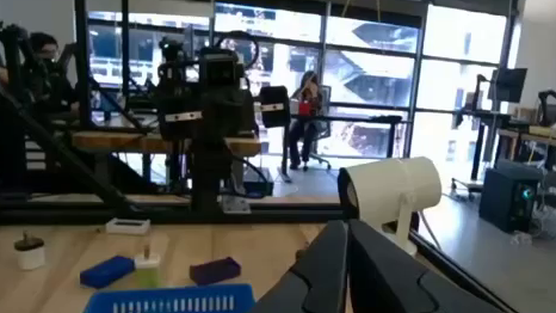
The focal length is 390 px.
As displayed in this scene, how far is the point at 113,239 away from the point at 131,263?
12.1 centimetres

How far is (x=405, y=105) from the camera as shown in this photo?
4385 millimetres

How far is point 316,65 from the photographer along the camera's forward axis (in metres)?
4.242

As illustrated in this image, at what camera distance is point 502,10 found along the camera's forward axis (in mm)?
4207

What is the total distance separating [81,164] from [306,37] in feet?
12.250

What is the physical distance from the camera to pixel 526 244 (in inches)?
114.21

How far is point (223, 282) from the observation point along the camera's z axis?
21.00 inches

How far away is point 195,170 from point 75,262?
23.9cm

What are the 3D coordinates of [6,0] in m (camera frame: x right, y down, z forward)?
(-2.005, -1.152, 3.141)

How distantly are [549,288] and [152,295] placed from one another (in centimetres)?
268.0

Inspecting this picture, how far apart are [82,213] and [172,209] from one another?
0.149 m

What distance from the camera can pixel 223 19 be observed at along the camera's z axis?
159.29 inches

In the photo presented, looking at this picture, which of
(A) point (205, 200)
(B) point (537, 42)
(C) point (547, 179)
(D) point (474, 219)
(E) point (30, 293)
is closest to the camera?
(E) point (30, 293)

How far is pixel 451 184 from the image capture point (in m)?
3.866

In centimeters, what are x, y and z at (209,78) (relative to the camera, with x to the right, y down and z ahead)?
(-9.6, -11.1, 57.5)

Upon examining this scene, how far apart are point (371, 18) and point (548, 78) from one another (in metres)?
1.914

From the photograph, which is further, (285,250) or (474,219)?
(474,219)

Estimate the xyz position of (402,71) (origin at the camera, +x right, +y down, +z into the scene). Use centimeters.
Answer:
(141.6, -96.6, 432.7)

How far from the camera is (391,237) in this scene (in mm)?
645

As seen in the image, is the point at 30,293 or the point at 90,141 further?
the point at 90,141

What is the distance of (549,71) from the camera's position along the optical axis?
12.047ft

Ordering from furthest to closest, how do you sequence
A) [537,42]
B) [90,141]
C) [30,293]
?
[537,42] → [90,141] → [30,293]

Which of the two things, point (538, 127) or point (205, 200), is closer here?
point (205, 200)
